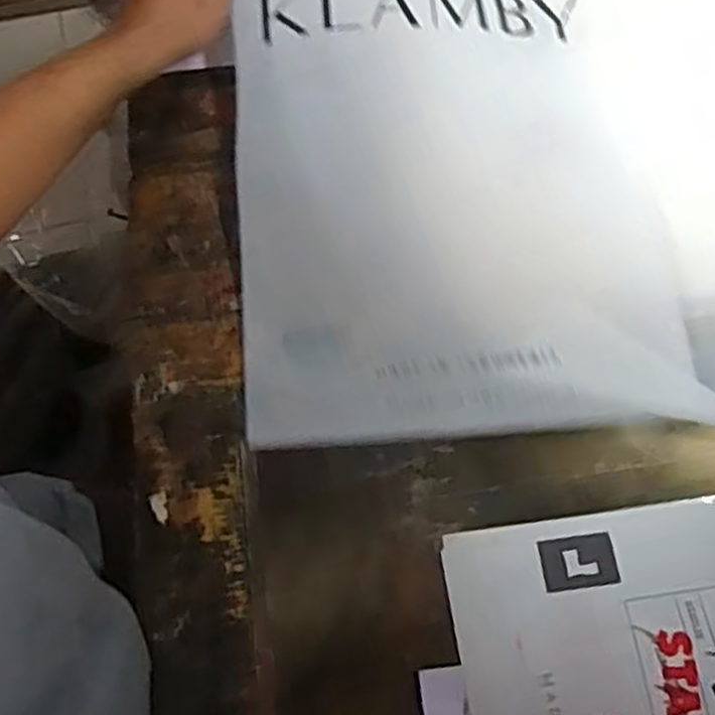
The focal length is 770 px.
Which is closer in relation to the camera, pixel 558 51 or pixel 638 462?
pixel 638 462

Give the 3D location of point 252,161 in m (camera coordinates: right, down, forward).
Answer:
(-0.075, -0.141, 0.543)

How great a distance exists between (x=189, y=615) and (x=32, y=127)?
329 millimetres

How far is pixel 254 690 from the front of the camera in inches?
19.05

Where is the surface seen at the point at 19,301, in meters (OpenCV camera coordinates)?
(-0.607, -0.103, 1.386)

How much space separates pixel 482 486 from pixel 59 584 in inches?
10.26

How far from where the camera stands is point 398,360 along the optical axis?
1.731ft

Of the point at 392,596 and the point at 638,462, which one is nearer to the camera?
the point at 638,462

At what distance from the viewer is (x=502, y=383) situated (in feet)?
1.713

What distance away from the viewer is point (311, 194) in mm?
538

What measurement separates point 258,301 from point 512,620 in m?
0.260

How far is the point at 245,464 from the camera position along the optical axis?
52.2 cm

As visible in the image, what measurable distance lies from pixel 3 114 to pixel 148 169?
120 millimetres

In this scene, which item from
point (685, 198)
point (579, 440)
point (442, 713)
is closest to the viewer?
point (442, 713)

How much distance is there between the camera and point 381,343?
0.528m

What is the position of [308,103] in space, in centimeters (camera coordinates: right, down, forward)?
(-3.6, -18.6, 54.9)

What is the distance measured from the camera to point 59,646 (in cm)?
38.6

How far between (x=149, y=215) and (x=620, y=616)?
42.2 centimetres

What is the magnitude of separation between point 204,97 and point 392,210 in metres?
0.194

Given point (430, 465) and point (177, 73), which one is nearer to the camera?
point (430, 465)

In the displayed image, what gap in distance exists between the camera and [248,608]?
1.628 feet

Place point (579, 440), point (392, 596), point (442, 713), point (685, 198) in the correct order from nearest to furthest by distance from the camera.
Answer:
point (442, 713) < point (579, 440) < point (685, 198) < point (392, 596)

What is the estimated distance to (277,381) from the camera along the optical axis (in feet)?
1.726
